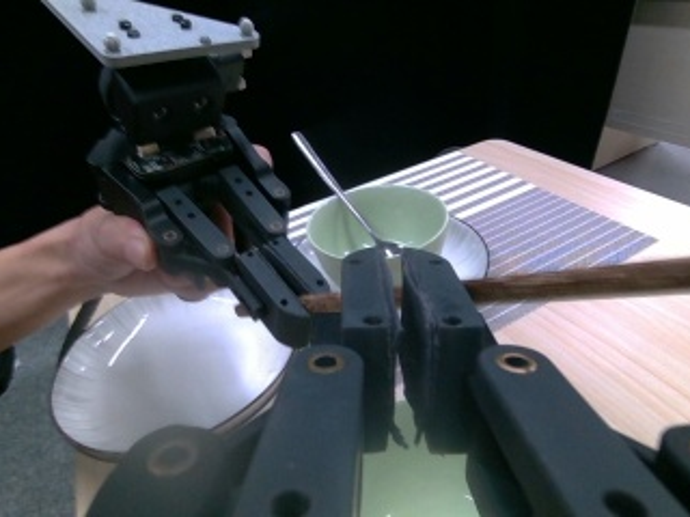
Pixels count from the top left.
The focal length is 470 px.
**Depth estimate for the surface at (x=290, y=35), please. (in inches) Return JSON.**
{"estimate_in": 51.1}

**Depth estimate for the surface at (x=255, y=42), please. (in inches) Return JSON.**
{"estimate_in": 7.5}

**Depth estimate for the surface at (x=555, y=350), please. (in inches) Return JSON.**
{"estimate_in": 13.7}

